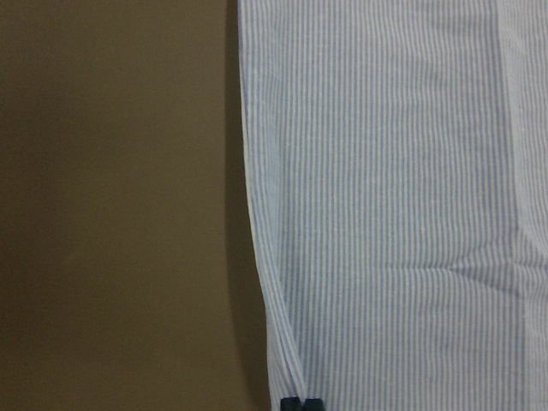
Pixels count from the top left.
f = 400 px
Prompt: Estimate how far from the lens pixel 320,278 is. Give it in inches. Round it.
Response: 7 inches

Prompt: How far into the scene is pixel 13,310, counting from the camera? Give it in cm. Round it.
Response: 16 centimeters

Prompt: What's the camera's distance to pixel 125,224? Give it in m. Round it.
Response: 0.17 meters

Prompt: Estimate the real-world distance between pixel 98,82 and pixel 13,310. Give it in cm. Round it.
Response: 10 centimeters

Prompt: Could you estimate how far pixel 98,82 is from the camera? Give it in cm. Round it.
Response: 18 centimeters

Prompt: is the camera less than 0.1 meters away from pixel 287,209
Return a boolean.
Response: false

